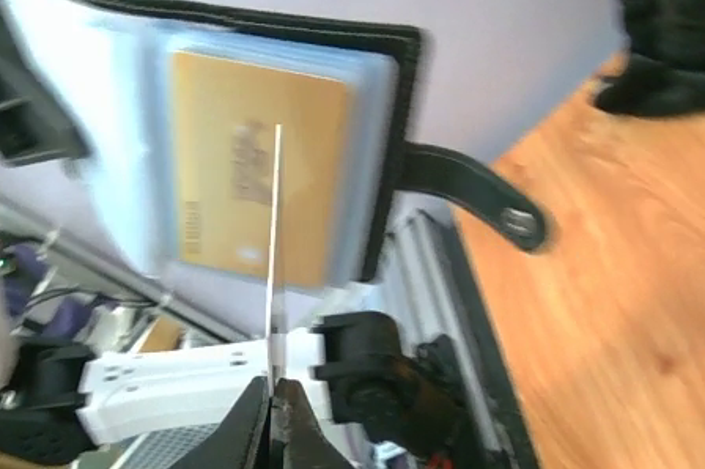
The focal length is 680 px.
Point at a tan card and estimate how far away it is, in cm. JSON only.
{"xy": [235, 96], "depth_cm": 20.6}
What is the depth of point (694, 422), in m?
0.433
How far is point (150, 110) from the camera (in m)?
0.212
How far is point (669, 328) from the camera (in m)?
0.480
